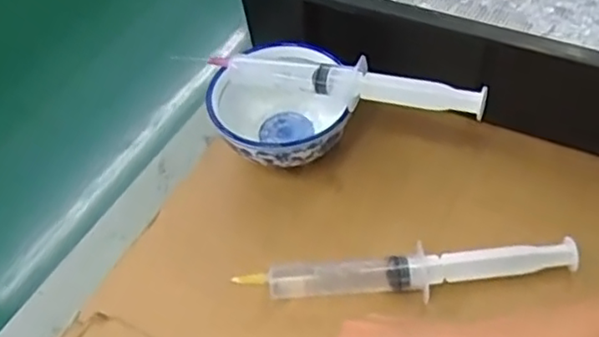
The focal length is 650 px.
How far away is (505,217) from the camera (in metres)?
0.449

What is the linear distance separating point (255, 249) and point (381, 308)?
9.4 centimetres

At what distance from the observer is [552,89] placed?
0.424m

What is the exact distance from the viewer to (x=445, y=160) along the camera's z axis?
46.6 centimetres

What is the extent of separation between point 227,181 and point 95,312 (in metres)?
0.119

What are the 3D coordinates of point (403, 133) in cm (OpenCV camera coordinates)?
(7.6, -2.5, 47.1)

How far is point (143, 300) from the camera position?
0.401 meters

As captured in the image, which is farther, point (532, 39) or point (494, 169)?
point (494, 169)

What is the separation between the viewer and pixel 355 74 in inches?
16.69

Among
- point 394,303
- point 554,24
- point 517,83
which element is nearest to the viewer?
point 394,303

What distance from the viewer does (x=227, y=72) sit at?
1.514 ft

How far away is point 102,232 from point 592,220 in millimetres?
332

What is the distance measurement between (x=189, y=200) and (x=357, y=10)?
173 millimetres

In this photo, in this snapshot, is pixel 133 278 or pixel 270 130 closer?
pixel 133 278

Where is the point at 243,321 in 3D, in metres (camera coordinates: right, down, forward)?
(-0.033, 0.091, 0.388)

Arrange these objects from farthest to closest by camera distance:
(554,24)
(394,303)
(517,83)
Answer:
1. (554,24)
2. (517,83)
3. (394,303)

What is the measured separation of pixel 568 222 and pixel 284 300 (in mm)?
200

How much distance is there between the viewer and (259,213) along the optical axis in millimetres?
440

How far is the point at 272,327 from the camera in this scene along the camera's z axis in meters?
0.385

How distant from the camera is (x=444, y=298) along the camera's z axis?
388 mm

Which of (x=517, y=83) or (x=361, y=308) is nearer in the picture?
(x=361, y=308)

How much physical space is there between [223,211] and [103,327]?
104mm

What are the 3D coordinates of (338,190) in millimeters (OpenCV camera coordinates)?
(28, 15, 456)
